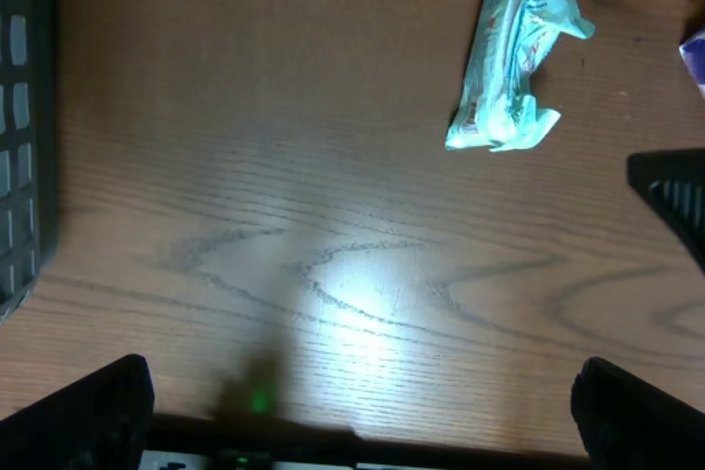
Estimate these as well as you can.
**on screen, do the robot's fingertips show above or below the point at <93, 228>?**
below

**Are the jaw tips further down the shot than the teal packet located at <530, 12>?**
yep

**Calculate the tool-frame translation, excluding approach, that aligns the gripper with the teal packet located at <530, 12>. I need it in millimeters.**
96 right / 70 up

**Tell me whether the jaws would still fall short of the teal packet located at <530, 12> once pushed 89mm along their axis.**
yep

